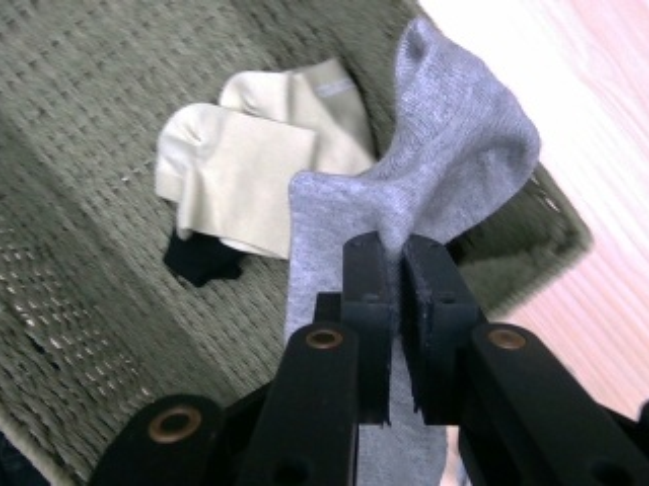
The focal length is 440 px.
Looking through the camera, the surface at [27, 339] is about 248 mm away.
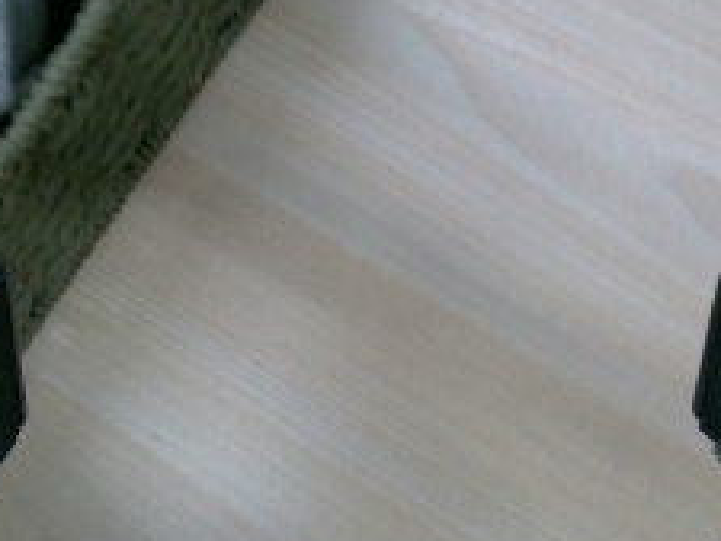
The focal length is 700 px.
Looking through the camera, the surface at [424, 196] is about 203 mm away.
